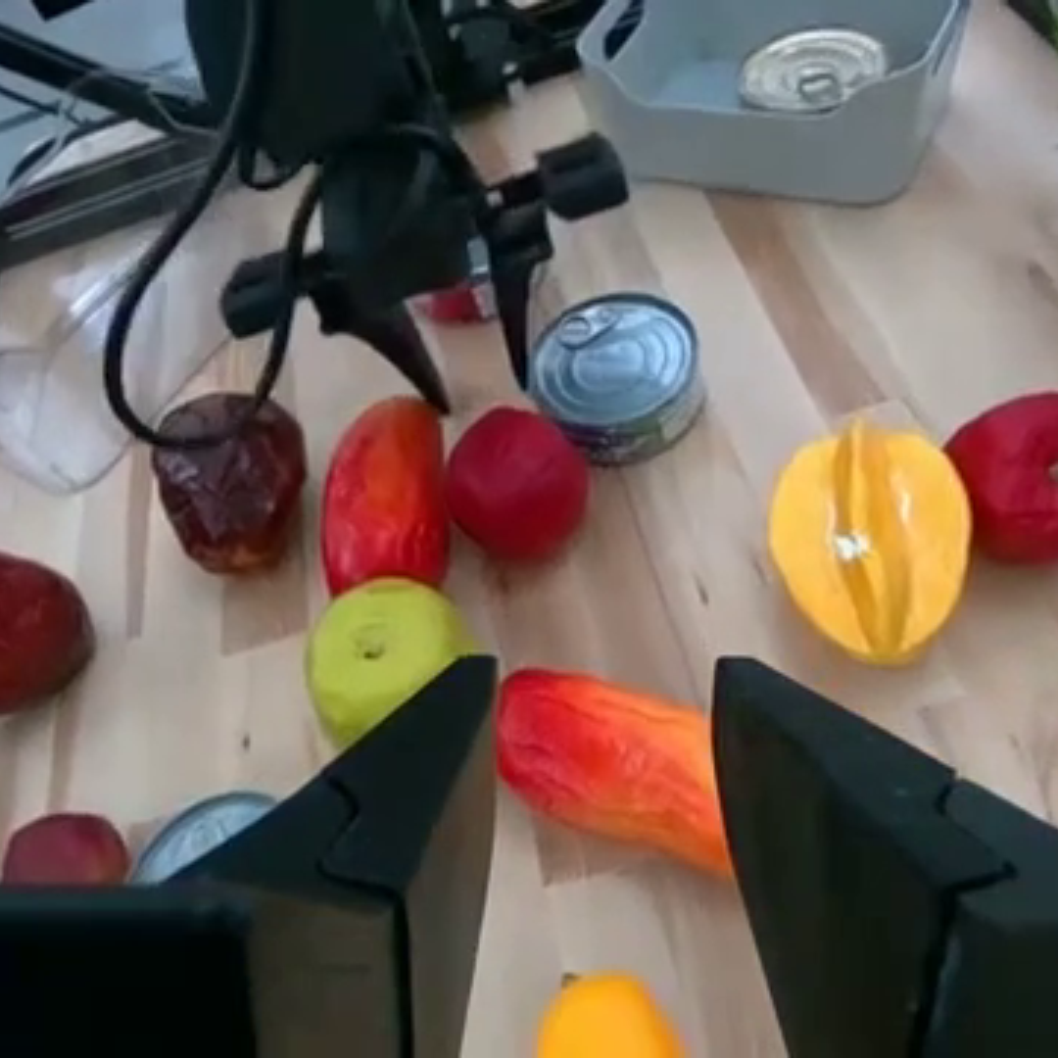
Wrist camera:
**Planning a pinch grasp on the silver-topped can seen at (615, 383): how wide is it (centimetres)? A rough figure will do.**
I'd put it at 8 cm.

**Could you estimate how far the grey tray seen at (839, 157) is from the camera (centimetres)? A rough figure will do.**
The depth is 51 cm.

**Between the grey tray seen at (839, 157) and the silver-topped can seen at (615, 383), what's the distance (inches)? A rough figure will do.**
roughly 7 in

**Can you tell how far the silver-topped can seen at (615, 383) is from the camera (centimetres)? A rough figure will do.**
About 46 cm.

